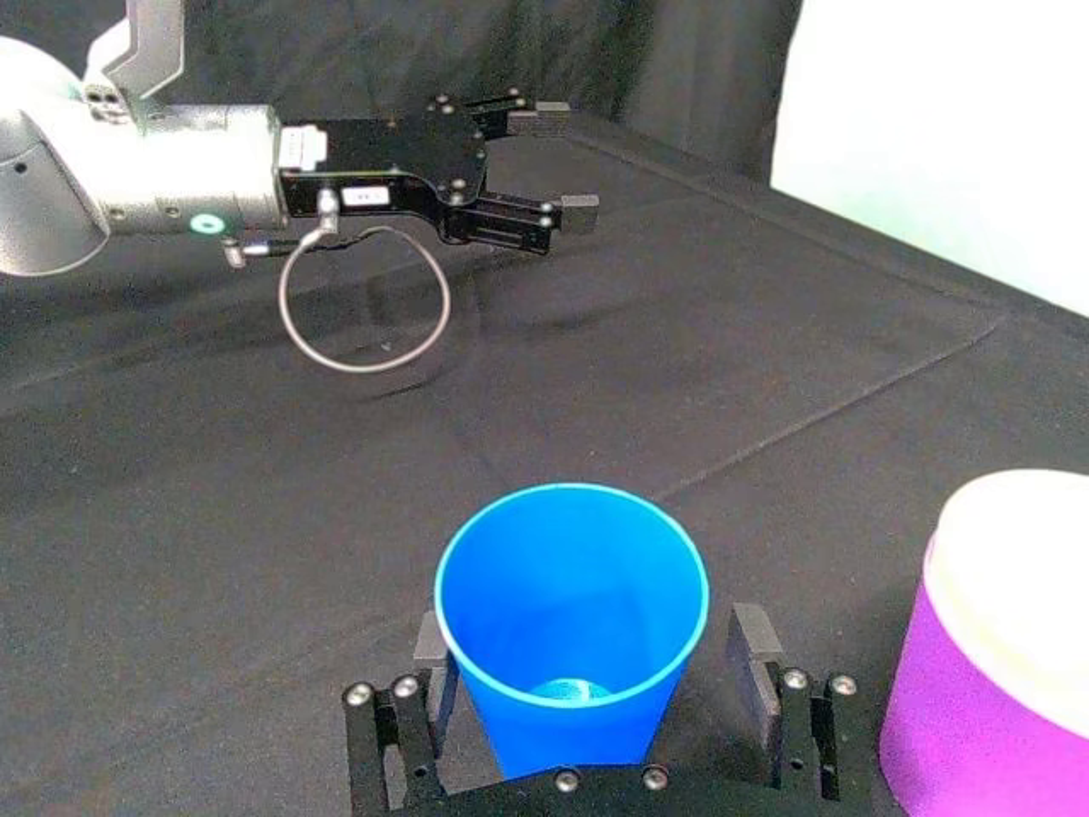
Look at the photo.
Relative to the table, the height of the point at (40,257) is 8.6 cm.
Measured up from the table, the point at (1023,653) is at 8.9 cm.
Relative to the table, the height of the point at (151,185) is 11.4 cm.
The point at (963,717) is 6.4 cm above the table.
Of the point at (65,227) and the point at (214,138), the point at (214,138) is higher.
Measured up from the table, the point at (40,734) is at 0.0 cm.
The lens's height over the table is 21.0 cm.
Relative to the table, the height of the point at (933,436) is 0.0 cm.
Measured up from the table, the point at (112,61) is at 16.3 cm.
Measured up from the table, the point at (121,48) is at 16.7 cm.
